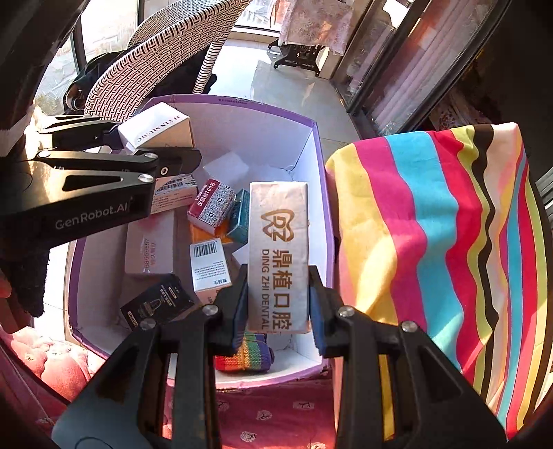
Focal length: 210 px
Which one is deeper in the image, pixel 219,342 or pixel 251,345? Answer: pixel 251,345
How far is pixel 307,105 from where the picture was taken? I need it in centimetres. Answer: 117.7
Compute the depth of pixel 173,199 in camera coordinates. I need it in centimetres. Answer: 21.3
